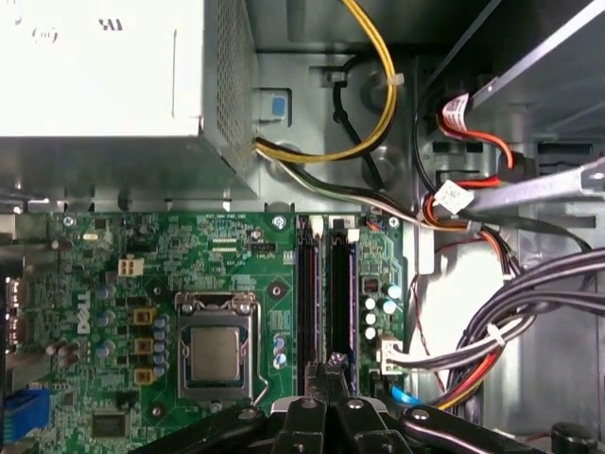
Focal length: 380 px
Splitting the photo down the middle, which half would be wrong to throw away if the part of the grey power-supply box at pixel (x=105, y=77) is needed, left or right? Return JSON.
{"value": "left"}
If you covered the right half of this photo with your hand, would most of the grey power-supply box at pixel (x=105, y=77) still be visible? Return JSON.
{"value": "yes"}
